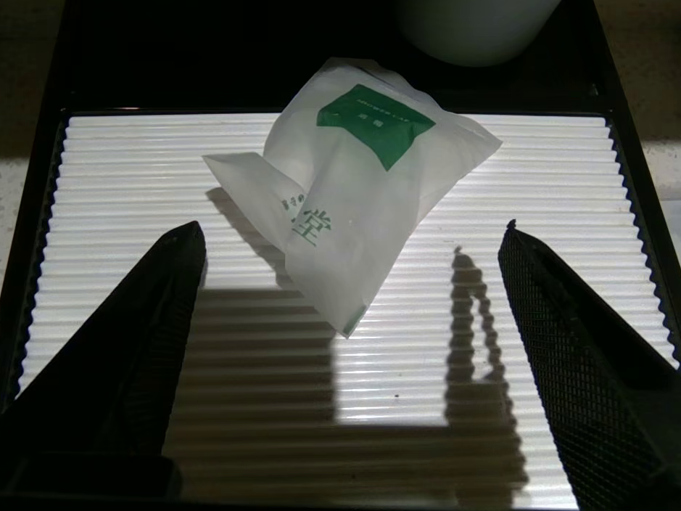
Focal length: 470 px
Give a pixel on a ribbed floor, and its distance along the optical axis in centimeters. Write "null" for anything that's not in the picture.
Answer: (539, 184), 17.6 centimetres
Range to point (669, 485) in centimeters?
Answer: 6.6
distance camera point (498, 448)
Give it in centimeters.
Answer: 13.8
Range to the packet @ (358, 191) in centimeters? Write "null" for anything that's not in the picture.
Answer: 13.0
